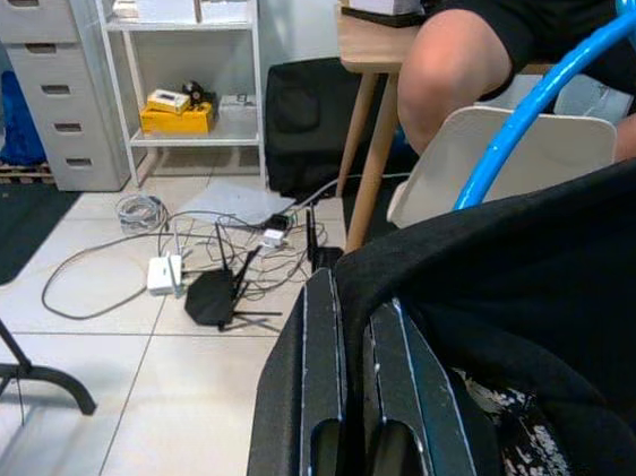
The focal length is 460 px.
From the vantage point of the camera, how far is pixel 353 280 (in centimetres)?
9.3

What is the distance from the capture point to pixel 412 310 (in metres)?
0.098

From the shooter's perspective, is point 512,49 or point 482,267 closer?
point 482,267

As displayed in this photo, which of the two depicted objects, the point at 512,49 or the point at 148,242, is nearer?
the point at 512,49

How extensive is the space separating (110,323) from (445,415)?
127.3 cm

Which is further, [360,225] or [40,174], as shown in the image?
[40,174]

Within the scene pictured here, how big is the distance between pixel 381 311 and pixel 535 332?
5.1 cm

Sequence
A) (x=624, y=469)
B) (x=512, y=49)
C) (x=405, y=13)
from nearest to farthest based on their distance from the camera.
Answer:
(x=624, y=469) < (x=512, y=49) < (x=405, y=13)

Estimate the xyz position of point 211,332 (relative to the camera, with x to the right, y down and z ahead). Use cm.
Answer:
(-27.9, 24.7, 119.3)

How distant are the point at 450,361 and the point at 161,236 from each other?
1501mm

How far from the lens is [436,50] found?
0.738 metres

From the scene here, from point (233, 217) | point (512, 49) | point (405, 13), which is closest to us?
point (512, 49)

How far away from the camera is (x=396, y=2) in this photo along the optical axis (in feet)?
3.505

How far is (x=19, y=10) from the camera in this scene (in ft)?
4.292

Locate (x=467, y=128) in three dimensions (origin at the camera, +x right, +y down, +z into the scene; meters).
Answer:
(0.237, -0.175, 0.727)

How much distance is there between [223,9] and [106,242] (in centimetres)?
84.7

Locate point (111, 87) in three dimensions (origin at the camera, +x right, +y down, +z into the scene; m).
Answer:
(-0.732, -0.534, 1.583)

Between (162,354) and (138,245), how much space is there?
0.460 meters

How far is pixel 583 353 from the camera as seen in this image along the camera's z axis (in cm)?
11.6

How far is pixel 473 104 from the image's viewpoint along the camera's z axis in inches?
30.51

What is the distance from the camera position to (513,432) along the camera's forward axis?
111 millimetres

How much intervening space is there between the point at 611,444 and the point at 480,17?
2.653ft

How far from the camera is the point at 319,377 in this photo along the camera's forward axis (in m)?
0.071
